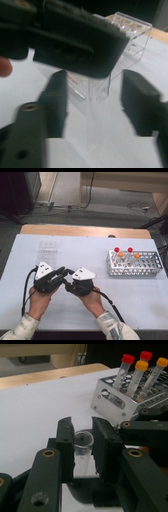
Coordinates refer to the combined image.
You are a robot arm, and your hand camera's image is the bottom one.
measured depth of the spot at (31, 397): 36 centimeters.
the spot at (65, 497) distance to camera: 20 centimeters.
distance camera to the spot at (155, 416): 12 centimeters.
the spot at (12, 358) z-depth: 211 centimeters.
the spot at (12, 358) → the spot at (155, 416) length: 249 centimeters.
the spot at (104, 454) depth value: 8 centimeters.
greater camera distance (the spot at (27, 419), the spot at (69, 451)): The spot at (27, 419).
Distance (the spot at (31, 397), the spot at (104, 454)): 32 centimeters.
